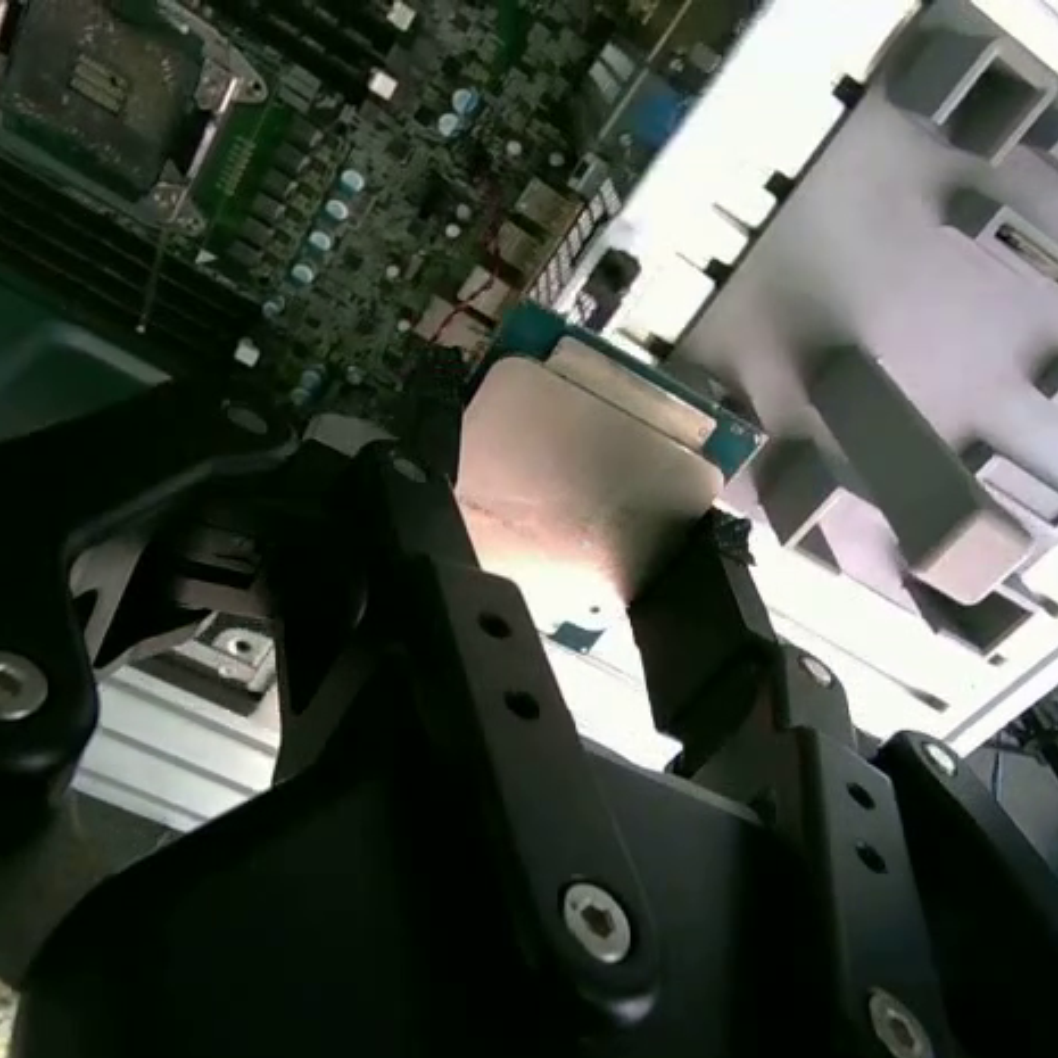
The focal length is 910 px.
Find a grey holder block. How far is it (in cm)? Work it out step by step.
Location: (961, 544)
Endpoints: (877, 502), (944, 443)
Apparent size = √((944 - 877)² + (502 - 443)²) = 89 px
True size ≈ 2.9 cm
Distance = focal length · true size / apparent size = 910 · 2.9 / 89 = 29.7 cm
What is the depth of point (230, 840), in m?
0.065
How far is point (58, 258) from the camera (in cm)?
35.0
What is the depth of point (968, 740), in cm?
51.6
